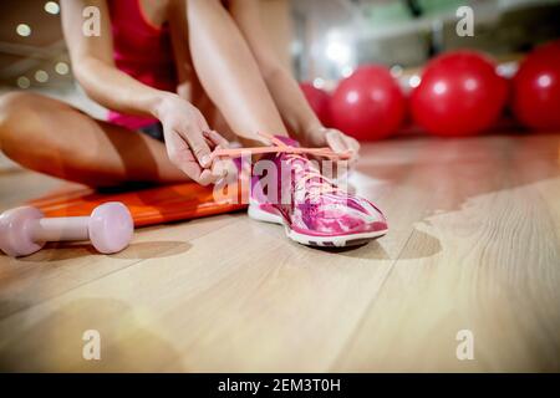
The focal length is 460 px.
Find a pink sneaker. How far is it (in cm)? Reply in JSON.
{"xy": [314, 204], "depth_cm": 73.3}
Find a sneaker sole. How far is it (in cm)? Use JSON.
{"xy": [312, 238], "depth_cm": 72.2}
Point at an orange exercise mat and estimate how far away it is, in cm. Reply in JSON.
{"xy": [141, 203], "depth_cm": 99.4}
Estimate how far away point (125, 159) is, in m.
1.073
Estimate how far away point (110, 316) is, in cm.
58.4
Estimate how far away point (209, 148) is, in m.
0.773
